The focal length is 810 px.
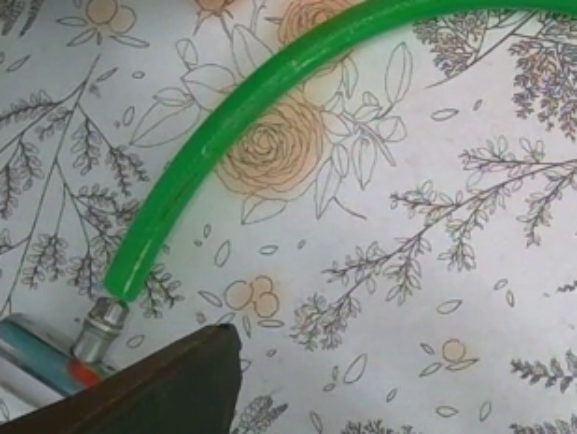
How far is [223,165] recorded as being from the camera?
0.277 metres

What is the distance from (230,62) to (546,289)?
12.8 cm

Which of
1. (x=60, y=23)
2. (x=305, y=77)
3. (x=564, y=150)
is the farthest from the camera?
(x=60, y=23)

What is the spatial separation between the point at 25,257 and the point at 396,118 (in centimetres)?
13.0

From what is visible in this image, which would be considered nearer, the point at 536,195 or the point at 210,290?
the point at 536,195

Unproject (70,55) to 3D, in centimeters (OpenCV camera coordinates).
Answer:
(-7.0, -5.4, 29.4)

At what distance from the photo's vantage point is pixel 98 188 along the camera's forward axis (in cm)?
28.6

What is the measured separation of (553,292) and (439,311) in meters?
0.037

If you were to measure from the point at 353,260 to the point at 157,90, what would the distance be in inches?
3.42

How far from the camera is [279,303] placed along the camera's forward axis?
0.267 metres

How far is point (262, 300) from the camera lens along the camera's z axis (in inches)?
10.58

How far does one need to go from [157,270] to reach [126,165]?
0.036 metres

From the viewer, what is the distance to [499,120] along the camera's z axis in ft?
0.836

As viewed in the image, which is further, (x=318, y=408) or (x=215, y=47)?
(x=215, y=47)

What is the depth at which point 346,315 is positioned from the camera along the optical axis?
261 millimetres

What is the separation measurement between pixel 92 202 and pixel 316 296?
0.081 m

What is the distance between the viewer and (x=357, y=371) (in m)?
0.259

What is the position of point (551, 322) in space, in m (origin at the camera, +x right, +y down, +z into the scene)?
(0.083, 0.034, 0.244)

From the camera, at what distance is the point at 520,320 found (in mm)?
247

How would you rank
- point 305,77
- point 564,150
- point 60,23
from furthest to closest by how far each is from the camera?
point 60,23 > point 305,77 > point 564,150

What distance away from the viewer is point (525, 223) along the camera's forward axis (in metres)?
0.249

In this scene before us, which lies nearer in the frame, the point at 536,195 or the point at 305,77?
the point at 536,195

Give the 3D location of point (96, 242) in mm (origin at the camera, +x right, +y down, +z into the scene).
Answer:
(-60, 9, 285)
